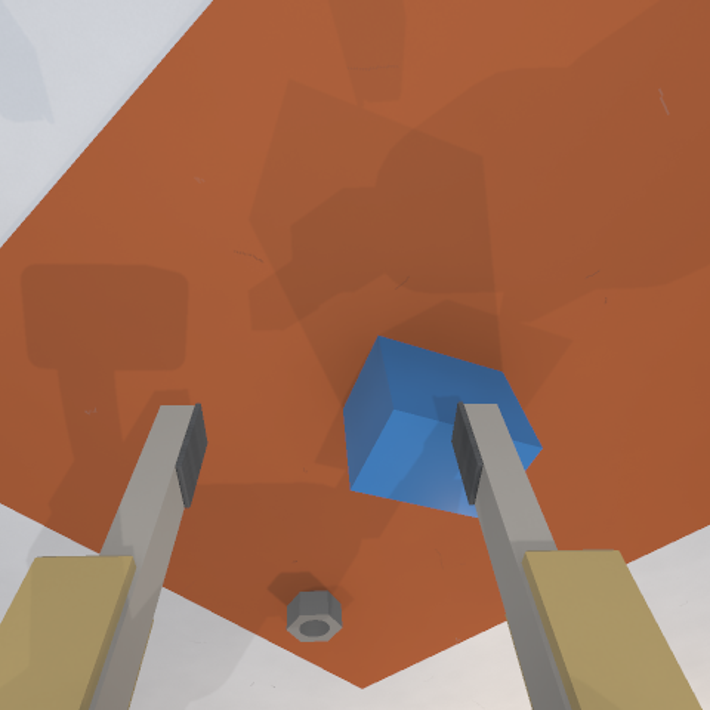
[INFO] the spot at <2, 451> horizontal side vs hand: left
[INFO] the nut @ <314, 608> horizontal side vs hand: left
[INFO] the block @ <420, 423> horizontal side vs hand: right
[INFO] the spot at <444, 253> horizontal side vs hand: right
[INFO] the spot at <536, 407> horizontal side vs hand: right
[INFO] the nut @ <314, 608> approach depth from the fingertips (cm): 3.4
